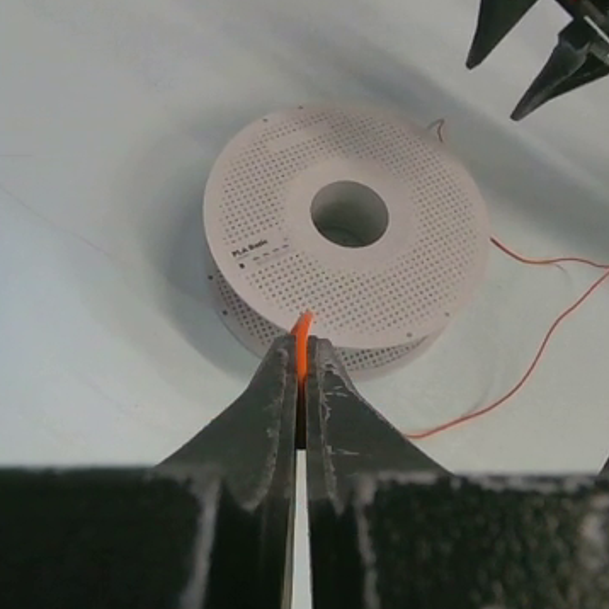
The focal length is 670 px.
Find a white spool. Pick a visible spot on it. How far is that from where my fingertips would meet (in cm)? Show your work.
Where the fingertips would meet: at (302, 351), depth: about 14.9 cm
White spool: at (341, 215), depth: about 48.9 cm
Forward = object depth - fingertip depth = 48.9 - 14.9 = 34.0 cm
Right of the fingertips: about 2.4 cm
Down from the fingertips: about -6.0 cm
Straight-line distance = sqrt(forward^2 + right^2 + down^2) = sqrt(34.0^2 + 2.4^2 + (-6.0)^2) = 34.6 cm
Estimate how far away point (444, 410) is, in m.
0.47
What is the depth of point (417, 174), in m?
0.48
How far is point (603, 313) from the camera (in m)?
0.53
